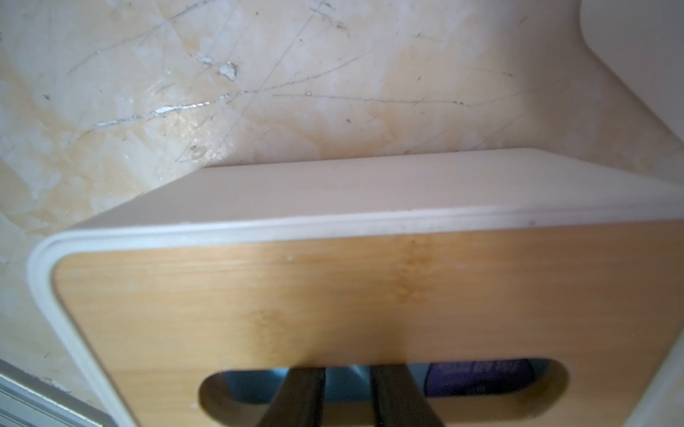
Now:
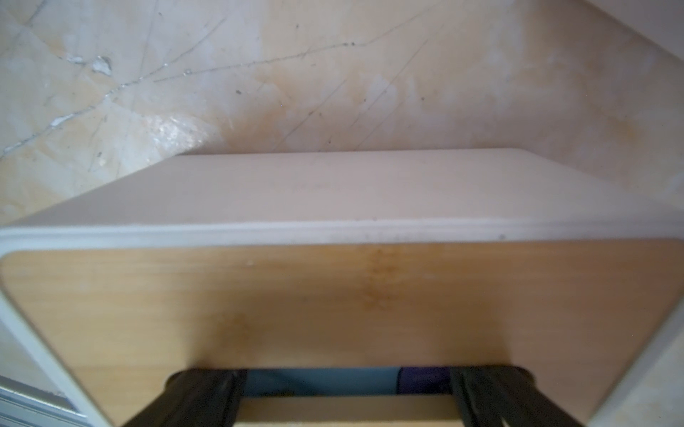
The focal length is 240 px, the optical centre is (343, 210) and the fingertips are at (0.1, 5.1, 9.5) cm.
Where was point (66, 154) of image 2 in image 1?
[160, 141]
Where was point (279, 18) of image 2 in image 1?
[405, 68]
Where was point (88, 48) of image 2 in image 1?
[222, 53]
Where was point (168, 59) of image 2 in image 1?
[293, 79]
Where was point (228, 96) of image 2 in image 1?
[338, 122]
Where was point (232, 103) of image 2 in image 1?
[339, 128]
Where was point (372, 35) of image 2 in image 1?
[479, 99]
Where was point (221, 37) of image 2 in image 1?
[349, 71]
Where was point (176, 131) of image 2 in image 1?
[277, 142]
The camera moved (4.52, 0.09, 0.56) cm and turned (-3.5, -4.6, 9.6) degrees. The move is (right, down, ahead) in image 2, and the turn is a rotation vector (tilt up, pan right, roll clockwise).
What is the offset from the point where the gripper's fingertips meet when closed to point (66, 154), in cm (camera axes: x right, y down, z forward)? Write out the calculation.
Match in image 1: (160, 141)
Lens distortion: small
Without the rotation = (160, 141) rotated by (3.5, 4.6, -9.6) degrees = (177, 158)
Shift in x = 177 - 66 = 111 px
Pixels from centre = 177 - 343 = -166 px
Depth = (focal length × move right - pixels from centre × move ahead) / shift = (240 × 4.52 - (-166) × 0.56) / 111 = (1084.8 - (-92.96)) / 111 = 1177.76 / 111 = 10.6 cm
Right of the camera ≈ -12.3 cm
Down from the camera ≈ -2.3 cm
From the fingertips = (right, down, depth) - fingertips = (-12.3, -2.3, 10.6) - (0.1, 5.1, 9.5) = (-12.4, -7.4, 1.1) cm
Would the fingertips close on that exact spot? no
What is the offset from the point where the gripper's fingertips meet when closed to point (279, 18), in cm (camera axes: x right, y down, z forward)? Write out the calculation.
Match in image 1: (405, 68)
Lens distortion: small
Without the rotation = (405, 68) rotated by (3.5, 4.6, -9.6) degrees = (401, 34)
Shift in x = 401 - 279 = 122 px
Pixels from centre = 401 - 343 = 58 px
Depth = (focal length × move right - pixels from centre × move ahead) / shift = (240 × 4.52 - 58 × 0.56) / 122 = (1084.8 - 32.48) / 122 = 1052.32 / 122 = 8.6 cm
Right of the camera ≈ -2.3 cm
Down from the camera ≈ -6.5 cm
From the fingertips = (right, down, depth) - fingertips = (-2.3, -6.5, 8.6) - (0.1, 5.1, 9.5) = (-2.4, -11.6, -0.9) cm
Would the fingertips close on that exact spot? no
